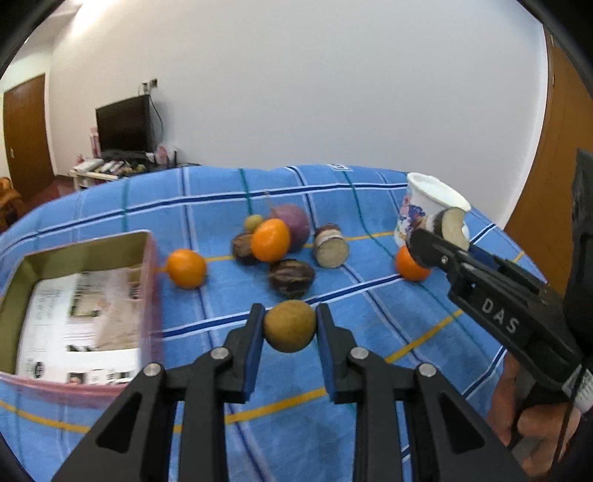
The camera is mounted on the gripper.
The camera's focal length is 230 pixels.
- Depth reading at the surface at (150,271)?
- about 16.0 cm
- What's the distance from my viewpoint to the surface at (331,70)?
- about 84.1 cm
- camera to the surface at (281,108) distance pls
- about 104.0 cm
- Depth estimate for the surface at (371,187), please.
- about 33.0 cm
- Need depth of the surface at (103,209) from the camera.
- about 20.5 cm
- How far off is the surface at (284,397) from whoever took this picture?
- about 13.4 cm
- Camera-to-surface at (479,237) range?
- about 29.0 cm
